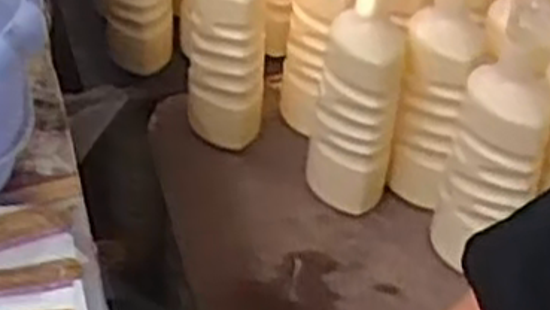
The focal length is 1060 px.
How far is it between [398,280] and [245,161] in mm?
233

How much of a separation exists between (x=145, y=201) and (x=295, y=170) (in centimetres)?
22.0

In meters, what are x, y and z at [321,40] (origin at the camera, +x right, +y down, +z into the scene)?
(0.048, -0.118, 1.105)

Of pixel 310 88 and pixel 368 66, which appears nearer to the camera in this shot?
pixel 368 66

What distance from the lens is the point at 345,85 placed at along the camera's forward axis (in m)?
0.964

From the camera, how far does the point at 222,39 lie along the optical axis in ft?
3.494

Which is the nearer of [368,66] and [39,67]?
[39,67]

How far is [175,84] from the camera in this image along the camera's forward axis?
49.38 inches

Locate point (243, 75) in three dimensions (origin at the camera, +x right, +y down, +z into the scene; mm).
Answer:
(-32, -82, 1091)

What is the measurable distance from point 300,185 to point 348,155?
8.3 centimetres

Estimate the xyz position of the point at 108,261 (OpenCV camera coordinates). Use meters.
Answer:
(-0.186, 0.119, 1.168)

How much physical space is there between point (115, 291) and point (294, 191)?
0.217 metres

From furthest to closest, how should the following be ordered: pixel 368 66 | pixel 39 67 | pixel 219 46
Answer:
pixel 219 46 > pixel 368 66 > pixel 39 67

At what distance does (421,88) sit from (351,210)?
0.142m

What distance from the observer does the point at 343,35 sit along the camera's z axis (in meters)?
0.950

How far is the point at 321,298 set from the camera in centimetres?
93.9

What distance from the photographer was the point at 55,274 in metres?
0.544

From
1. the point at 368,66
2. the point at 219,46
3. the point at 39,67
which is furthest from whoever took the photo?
the point at 219,46

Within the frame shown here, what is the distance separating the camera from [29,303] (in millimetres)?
528

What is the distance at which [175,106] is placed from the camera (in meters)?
1.206

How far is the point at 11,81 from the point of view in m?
0.529

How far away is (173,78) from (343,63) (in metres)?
0.352

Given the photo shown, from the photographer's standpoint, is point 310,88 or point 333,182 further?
point 310,88
